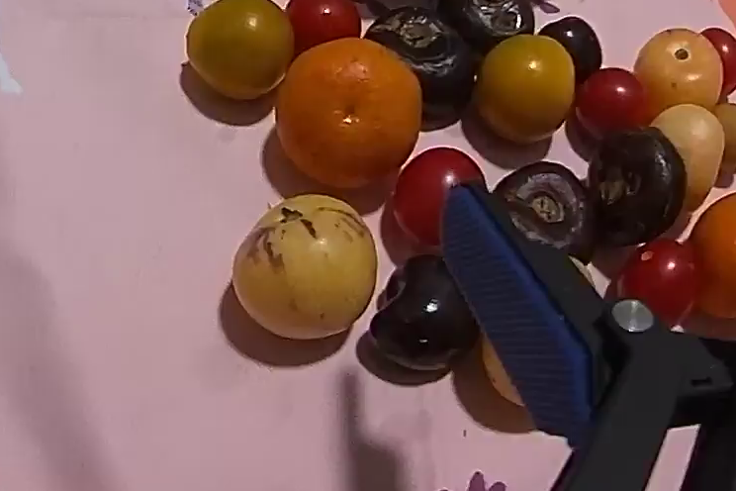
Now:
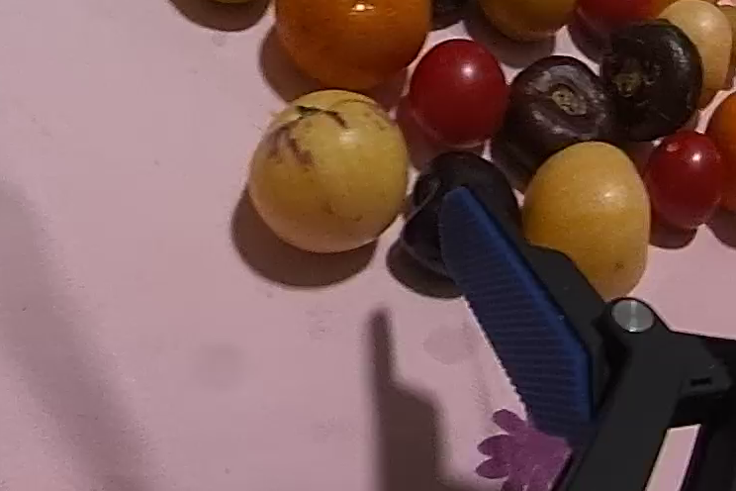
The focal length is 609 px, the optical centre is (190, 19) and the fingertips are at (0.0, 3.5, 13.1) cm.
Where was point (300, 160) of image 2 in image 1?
[273, 263]
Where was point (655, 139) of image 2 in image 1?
[633, 245]
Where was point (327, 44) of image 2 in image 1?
[318, 150]
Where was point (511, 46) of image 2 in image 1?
[506, 147]
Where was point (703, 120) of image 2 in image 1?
[689, 224]
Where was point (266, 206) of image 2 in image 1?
[245, 298]
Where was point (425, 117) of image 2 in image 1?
[405, 219]
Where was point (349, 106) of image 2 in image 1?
[324, 215]
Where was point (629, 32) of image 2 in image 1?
[618, 140]
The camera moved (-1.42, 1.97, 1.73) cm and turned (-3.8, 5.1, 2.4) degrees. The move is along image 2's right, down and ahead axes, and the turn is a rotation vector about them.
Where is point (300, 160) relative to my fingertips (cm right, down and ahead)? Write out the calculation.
Same point in image 1: (273, 263)
Lens distortion: noticeable, but triangulation still works here
Corrected for the turn = (273, 263) rotated by (3.8, -5.1, -2.4) degrees = (226, 213)
Shift in x = 226 - 300 = -74 px
Pixels from centre = 226 - 190 = 36 px
Depth = (focal length · move right - pixels from centre · move ahead) / shift = (609 · (-1.42) - 36 · 1.73) / (-74) = (-864.78 - 62.28) / (-74) = -927.06 / (-74) = 12.5 cm
Right of the camera = (x - centre x) · depth / focal length = (300 - 190) · 12.5 / 609 = 2.3 cm
Down from the camera = (y - centre y) · depth / focal length = (160 - 19) · 12.5 / 609 = 2.9 cm
From the fingertips = (right, down, depth) - fingertips = (2.3, 2.9, 12.5) - (0.0, 3.5, 13.1) = (2.3, -0.6, -0.6) cm
If I closed now, would that point be between the fingertips? maybe
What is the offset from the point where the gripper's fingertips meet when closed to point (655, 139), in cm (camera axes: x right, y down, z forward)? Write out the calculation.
Same point in image 1: (633, 245)
Lens distortion: noticeable, but triangulation still works here
Corrected for the turn = (633, 245) rotated by (3.8, -5.1, -2.4) degrees = (555, 173)
Shift in x = 555 - 655 = -100 px
Pixels from centre = 555 - 190 = 365 px
Depth = (focal length · move right - pixels from centre · move ahead) / shift = (609 · (-1.42) - 365 · 1.73) / (-100) = (-864.78 - 631.45) / (-100) = -1496.23 / (-100) = 15.0 cm
Right of the camera ≈ 14.9 cm
Down from the camera ≈ 3.8 cm
From the fingertips = (right, down, depth) - fingertips = (14.9, 3.8, 15.0) - (0.0, 3.5, 13.1) = (14.9, 0.3, 1.9) cm
If I closed now, would that point be between the fingertips? no
